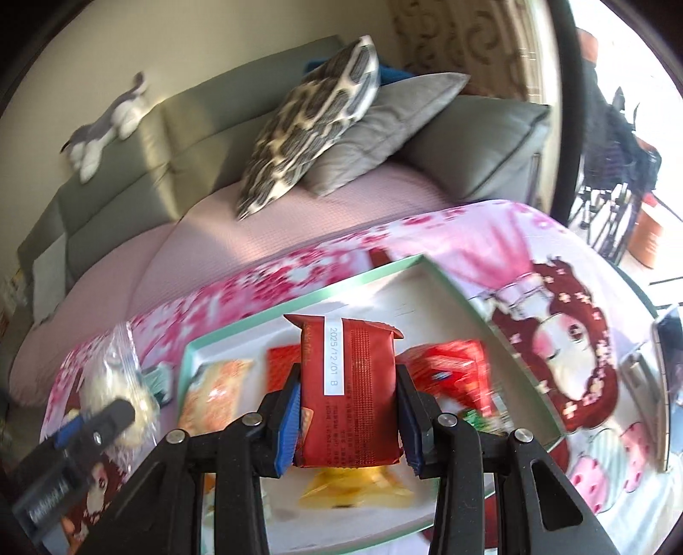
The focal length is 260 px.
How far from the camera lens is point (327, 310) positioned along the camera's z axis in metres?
0.285

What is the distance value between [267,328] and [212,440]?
212 mm

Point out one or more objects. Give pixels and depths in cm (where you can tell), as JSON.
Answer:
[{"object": "tray", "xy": [384, 267], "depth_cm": 27.9}, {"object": "red snack packet", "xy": [350, 393], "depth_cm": 10.0}, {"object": "phone", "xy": [670, 342]}, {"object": "yellow packet", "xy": [354, 487], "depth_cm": 13.5}]

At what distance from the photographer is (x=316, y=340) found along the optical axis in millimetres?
109

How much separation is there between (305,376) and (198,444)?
0.050 meters

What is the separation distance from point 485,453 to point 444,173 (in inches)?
19.24

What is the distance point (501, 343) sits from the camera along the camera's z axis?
0.611 ft

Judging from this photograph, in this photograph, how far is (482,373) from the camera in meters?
0.160

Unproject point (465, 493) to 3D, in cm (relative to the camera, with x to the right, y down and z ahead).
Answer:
(2.9, 4.6, 4.6)

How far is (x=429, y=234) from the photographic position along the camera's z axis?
34.4 centimetres

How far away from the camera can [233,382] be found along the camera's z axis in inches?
8.63

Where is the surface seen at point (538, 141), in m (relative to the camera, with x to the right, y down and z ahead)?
(0.374, -0.312, 0.336)

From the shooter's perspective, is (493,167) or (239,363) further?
(493,167)

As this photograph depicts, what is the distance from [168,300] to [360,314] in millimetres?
366

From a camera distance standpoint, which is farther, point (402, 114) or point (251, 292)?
point (402, 114)

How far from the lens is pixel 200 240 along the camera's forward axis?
47.7cm

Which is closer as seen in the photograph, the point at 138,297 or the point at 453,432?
the point at 453,432

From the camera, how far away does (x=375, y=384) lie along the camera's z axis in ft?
0.332
